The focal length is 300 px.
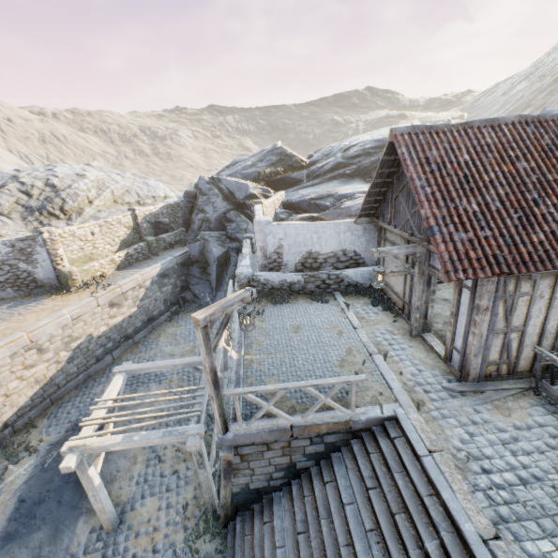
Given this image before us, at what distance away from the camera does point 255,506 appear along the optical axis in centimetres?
770

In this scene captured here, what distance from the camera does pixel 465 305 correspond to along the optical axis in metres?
7.17

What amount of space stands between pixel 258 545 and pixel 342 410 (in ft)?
12.2

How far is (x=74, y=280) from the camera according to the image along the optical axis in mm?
15664

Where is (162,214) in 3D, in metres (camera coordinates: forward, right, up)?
(22.80, -8.90, 4.96)

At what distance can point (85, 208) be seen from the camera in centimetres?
2242

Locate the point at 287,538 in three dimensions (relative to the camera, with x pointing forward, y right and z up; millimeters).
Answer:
(6553, 177, -5594)

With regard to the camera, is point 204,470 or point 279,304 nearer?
point 204,470

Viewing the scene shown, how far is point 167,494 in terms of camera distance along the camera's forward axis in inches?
350

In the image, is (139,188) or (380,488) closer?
(380,488)

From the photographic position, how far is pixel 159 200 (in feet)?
90.9

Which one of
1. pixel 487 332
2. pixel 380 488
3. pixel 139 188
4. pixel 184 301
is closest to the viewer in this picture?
pixel 380 488

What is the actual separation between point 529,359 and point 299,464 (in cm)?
613

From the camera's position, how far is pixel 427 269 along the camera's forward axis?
28.1 feet

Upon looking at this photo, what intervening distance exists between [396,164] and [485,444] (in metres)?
7.34

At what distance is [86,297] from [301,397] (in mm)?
12453

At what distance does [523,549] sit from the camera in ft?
14.7

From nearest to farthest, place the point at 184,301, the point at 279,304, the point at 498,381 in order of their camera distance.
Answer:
the point at 498,381 → the point at 279,304 → the point at 184,301

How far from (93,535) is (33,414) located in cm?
646

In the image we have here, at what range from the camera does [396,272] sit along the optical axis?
910 cm

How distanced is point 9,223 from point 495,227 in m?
26.0

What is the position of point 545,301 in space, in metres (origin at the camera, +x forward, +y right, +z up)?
(6.75, 5.95, -0.50)

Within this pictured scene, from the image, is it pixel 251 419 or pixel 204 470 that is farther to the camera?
pixel 204 470
